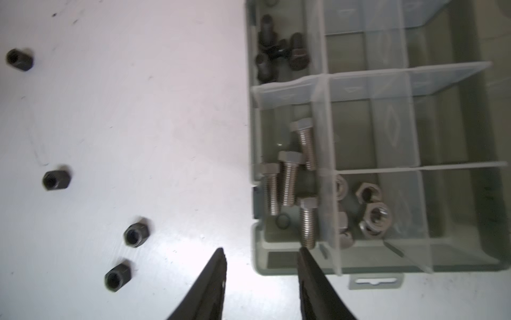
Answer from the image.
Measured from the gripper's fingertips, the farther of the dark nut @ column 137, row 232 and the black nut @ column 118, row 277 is the black nut.
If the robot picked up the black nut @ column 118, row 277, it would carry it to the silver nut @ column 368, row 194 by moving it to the right in the frame.
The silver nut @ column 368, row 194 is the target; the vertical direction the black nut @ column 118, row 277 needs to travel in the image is up.
